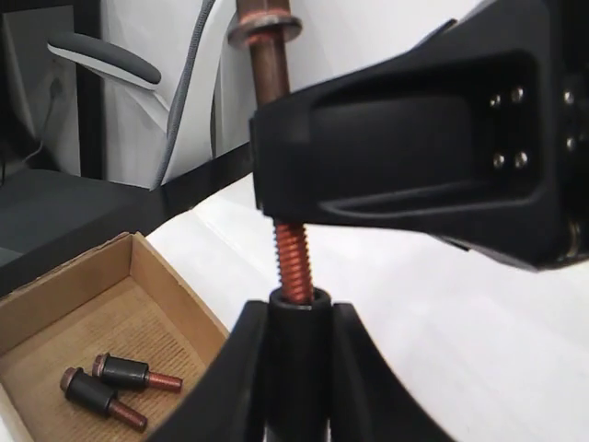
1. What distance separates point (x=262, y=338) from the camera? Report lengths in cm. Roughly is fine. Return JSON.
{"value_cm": 10}
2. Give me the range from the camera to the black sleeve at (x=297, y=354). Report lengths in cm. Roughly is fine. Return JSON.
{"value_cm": 10}
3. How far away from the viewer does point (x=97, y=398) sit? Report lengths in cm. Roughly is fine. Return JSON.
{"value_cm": 32}
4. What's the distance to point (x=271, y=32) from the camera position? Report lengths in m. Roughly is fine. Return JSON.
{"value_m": 0.11}
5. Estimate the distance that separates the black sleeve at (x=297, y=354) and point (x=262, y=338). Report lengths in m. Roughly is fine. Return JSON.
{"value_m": 0.01}
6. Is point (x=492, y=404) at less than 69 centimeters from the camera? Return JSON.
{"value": true}
